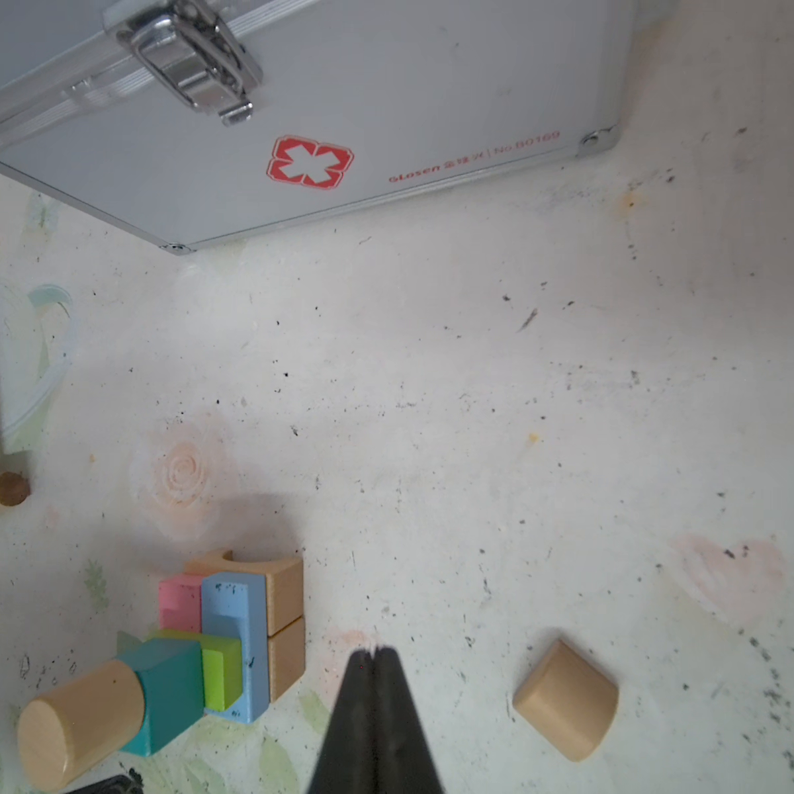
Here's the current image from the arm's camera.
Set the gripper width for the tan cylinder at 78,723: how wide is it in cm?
2.9
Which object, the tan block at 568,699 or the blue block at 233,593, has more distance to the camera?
blue block
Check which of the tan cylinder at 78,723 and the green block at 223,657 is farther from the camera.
green block
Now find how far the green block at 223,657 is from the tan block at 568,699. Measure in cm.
14.6
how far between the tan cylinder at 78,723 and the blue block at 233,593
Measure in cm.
7.2
